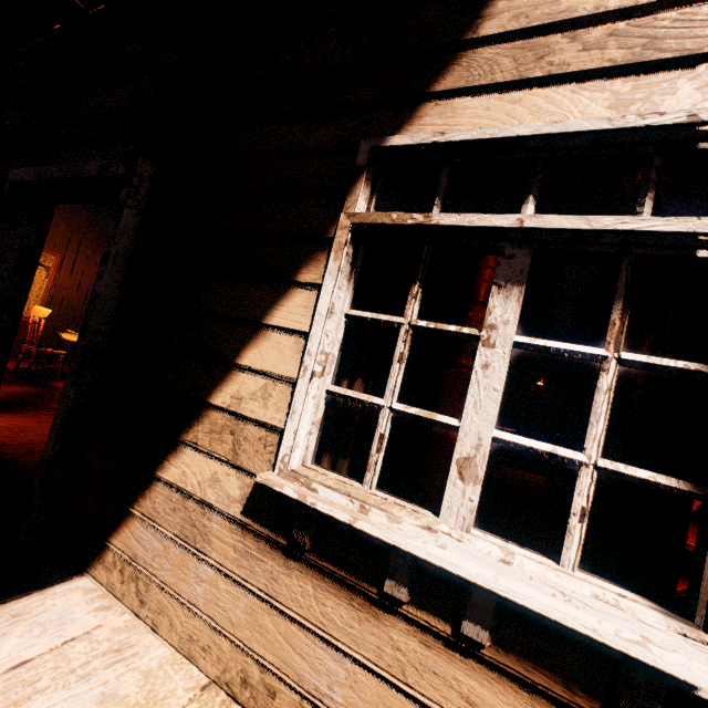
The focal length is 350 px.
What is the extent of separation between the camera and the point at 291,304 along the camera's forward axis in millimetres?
1594

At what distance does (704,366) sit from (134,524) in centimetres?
240

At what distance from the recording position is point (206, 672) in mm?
1463

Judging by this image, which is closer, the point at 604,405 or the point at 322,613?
the point at 604,405

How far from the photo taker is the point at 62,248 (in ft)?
26.9

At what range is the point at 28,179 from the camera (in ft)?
8.83

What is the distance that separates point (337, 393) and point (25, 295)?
320 cm

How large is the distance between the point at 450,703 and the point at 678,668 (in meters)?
0.62

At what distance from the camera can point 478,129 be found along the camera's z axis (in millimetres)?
1313

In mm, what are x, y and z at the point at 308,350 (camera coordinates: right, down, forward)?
(-190, -16, 1465)

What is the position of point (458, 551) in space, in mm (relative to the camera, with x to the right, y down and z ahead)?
(327, 618, 1107)

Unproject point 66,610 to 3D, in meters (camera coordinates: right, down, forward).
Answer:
(-1.32, 1.18, 1.63)

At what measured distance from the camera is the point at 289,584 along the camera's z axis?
4.51ft

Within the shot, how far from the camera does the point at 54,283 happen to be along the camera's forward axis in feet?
26.9

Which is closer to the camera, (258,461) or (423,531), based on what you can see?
(423,531)

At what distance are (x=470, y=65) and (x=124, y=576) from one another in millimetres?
2790

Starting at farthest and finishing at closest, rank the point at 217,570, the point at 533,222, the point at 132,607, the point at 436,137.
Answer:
1. the point at 132,607
2. the point at 217,570
3. the point at 436,137
4. the point at 533,222

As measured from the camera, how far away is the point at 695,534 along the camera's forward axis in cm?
287

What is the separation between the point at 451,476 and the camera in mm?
1226

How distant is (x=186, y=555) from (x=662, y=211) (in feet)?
7.68

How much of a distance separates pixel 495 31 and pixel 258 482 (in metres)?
2.05

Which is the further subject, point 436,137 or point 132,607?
point 132,607

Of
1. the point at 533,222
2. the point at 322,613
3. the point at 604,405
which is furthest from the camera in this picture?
the point at 322,613
